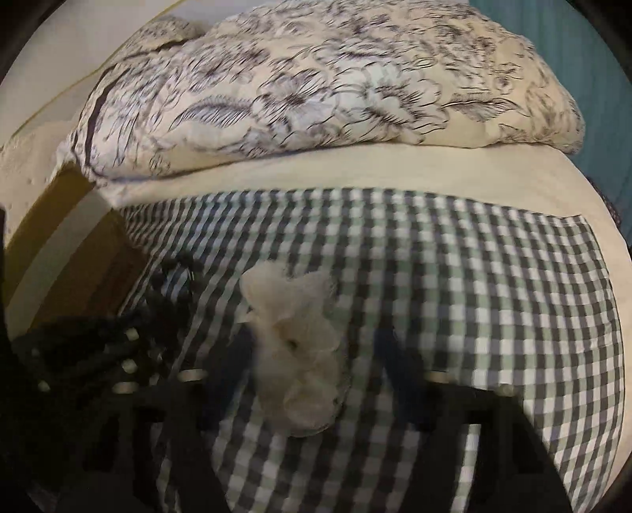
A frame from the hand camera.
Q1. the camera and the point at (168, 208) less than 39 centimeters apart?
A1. Yes.

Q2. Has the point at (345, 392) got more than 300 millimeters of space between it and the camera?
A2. No.

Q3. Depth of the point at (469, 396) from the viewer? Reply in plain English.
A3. The distance between the lens and the point at (469, 396) is 6.2 centimeters.

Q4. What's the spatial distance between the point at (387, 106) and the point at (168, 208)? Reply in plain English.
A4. Between the point at (387, 106) and the point at (168, 208), the distance is 29.7 centimeters.

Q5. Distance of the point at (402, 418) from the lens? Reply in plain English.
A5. The point at (402, 418) lies at roughly 11.2 centimeters from the camera.

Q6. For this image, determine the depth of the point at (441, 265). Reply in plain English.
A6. Along the camera's viewing axis, the point at (441, 265) is 15.6 centimeters out.

